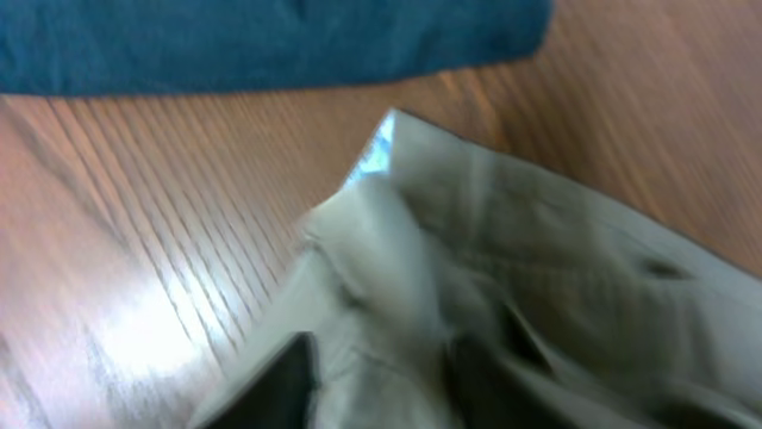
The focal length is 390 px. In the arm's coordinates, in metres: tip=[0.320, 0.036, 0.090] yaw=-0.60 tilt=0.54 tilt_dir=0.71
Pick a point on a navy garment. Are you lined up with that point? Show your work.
Navy garment: at (83, 47)
Where the gripper would land: (352, 296)
Error right in the image ≈ -0.122 m
Error up in the image ≈ 0.113 m
Image right, in the arm's axes = (cos(yaw), sin(yaw)) = (cos(-0.60), sin(-0.60)) = (0.825, -0.565)
Image up, in the arm's axes = (-sin(yaw), cos(yaw)) = (0.565, 0.825)
Move = error right × image right + error up × image up = -0.122 × (0.825, -0.565) + 0.113 × (0.565, 0.825) = (-0.037, 0.162) m
Goal = tip + move = (0.320, 0.036) + (-0.037, 0.162) = (0.283, 0.198) m
Distance to move = √((-0.037)² + 0.162²) = 0.166 m
Lined up (within 0.02 m)? 0.166 ≥ 0.02, so no
